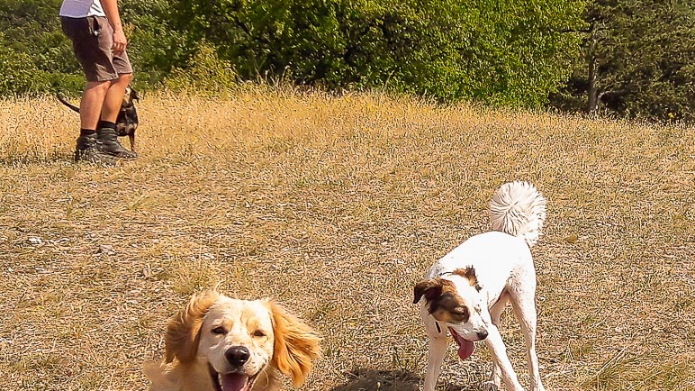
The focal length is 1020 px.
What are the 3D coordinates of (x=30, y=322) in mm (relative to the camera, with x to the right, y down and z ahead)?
(-1982, 794, 6257)

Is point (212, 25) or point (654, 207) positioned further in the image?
point (212, 25)

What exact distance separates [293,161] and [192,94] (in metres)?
5.51

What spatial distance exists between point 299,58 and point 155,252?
14456 mm

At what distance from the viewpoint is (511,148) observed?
1293cm

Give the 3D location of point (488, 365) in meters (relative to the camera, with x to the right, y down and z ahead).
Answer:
(0.82, 0.99, 6.04)

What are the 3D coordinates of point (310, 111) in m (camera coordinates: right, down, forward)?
(-0.55, -1.20, 14.61)

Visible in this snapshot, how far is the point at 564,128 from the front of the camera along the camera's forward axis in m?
15.3

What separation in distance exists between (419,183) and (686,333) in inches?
172

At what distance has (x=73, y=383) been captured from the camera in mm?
5390

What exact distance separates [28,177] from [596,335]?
5904 millimetres

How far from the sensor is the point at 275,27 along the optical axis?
2189cm

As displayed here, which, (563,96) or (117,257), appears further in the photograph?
(563,96)

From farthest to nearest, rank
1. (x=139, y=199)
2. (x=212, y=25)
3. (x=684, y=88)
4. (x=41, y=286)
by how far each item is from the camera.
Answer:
(x=684, y=88) → (x=212, y=25) → (x=139, y=199) → (x=41, y=286)

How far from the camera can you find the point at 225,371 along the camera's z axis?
2939 mm

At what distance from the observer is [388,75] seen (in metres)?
22.1

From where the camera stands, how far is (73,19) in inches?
391

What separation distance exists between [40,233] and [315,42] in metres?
14.1

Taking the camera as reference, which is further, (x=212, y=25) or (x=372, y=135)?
(x=212, y=25)

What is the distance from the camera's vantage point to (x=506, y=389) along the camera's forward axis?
5.34 meters

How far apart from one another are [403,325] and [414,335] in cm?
18

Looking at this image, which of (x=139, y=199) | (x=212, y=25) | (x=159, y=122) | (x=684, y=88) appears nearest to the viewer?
(x=139, y=199)

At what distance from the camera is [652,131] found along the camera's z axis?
597 inches
